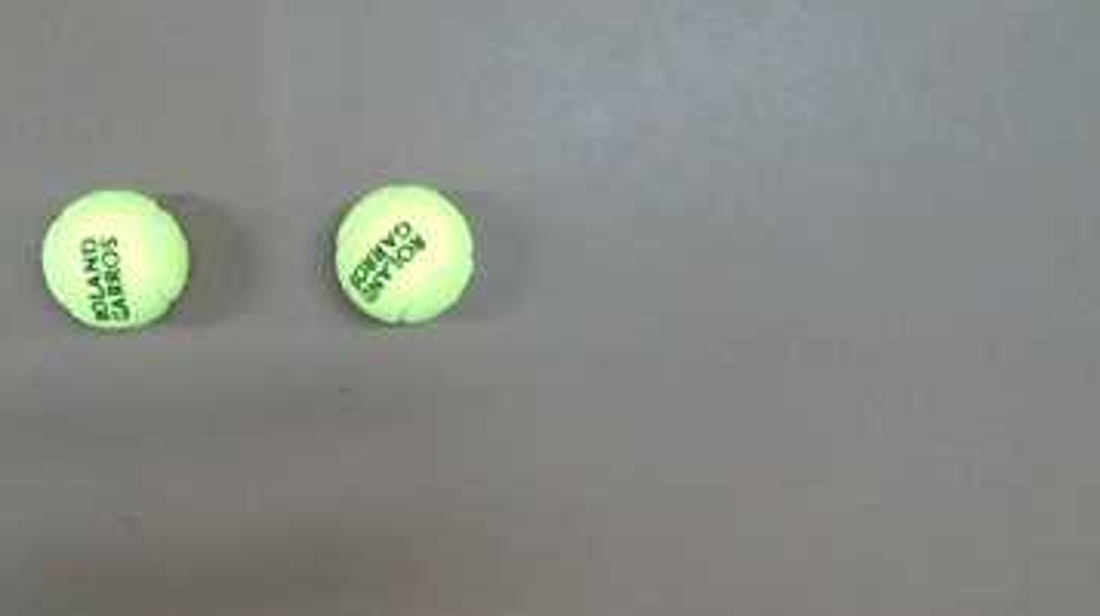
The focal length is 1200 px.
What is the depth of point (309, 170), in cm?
62.0
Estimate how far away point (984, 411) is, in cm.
64.5
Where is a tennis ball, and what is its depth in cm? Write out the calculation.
Location: (402, 238)
Edge pixels: (337, 254), (472, 254)
Size in pixels = 472 - 337 = 135 px
Physical size ≈ 6.5 cm
Depth = focal length · physical size / size in pixels = 1200 · 6.5 / 135 = 57.8 cm
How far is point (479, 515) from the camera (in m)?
0.649
